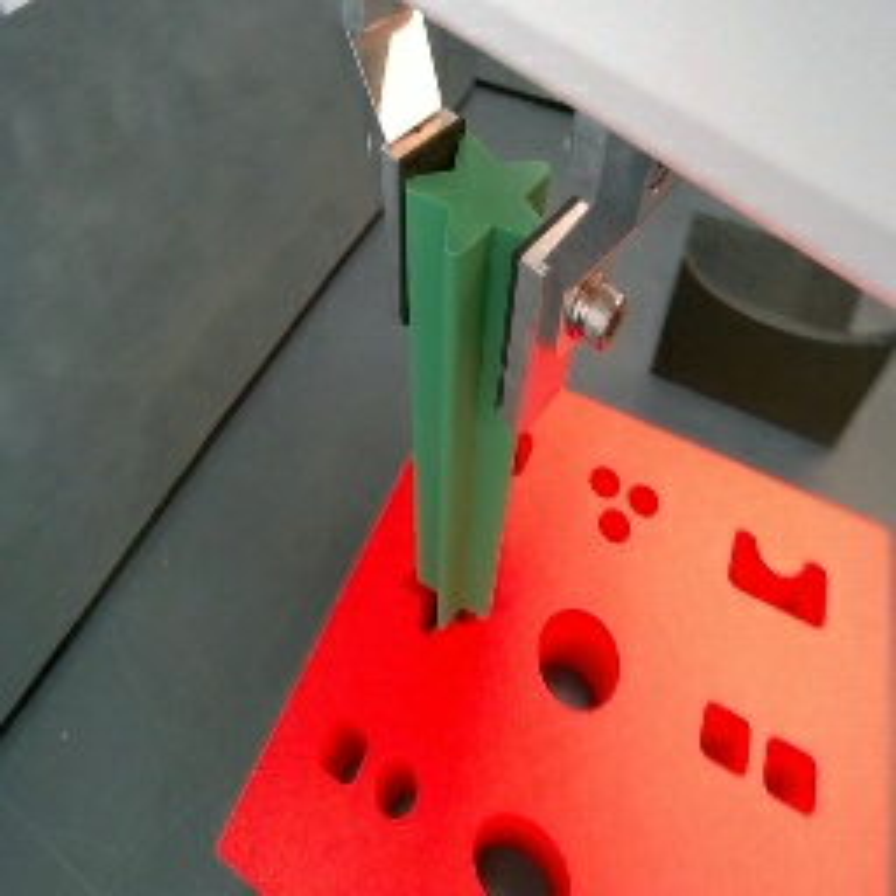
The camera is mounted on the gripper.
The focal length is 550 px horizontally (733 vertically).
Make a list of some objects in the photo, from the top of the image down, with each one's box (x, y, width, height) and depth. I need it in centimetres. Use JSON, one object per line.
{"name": "black curved block", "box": [654, 217, 242, 227], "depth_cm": 32.3}
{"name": "red board with holes", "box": [220, 396, 669, 500], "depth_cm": 23.2}

